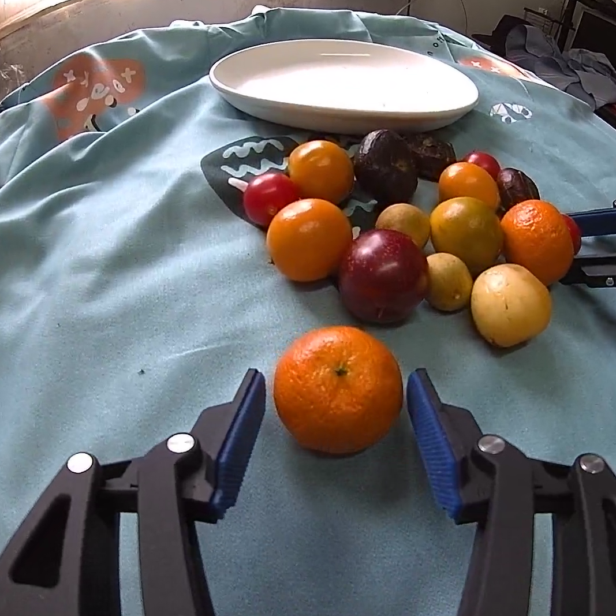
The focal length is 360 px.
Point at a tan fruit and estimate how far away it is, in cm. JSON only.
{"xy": [509, 303], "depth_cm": 13.1}
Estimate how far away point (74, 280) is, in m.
0.147
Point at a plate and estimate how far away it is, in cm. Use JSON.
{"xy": [310, 84], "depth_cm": 32.0}
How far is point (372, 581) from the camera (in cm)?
8.7
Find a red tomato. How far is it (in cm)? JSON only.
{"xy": [272, 191], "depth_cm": 17.7}
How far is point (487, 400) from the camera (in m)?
0.133
